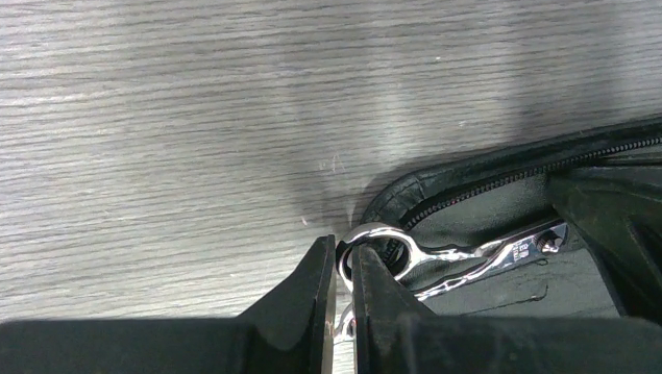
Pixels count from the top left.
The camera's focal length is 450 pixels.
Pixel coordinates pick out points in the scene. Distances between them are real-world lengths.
Report the point-to-point distance between the point at (248, 208) and the point at (367, 295).
6.6 cm

What's the depth of the point at (556, 218) in this frame?
16.2 cm

Need depth of the point at (248, 208) from the camera.
14.8 cm

How far does the point at (367, 295) lie from the point of view of this shot?
9.3 cm

Tell me if the point at (405, 91) is farther away than the point at (21, 333). True or false?
True

Depth estimate for the point at (406, 46), please.
12.9 cm

